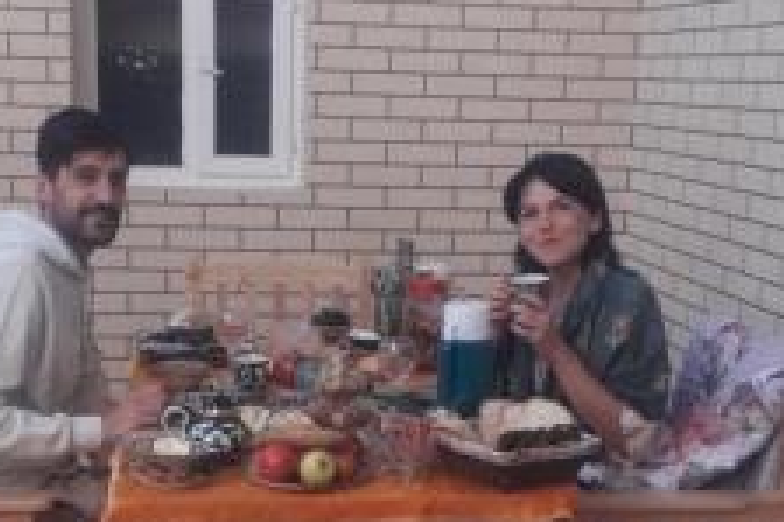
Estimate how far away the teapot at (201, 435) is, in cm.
250.1
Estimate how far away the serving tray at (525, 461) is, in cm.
245.2
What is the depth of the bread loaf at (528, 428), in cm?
250.8
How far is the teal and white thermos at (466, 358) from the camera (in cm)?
283.0
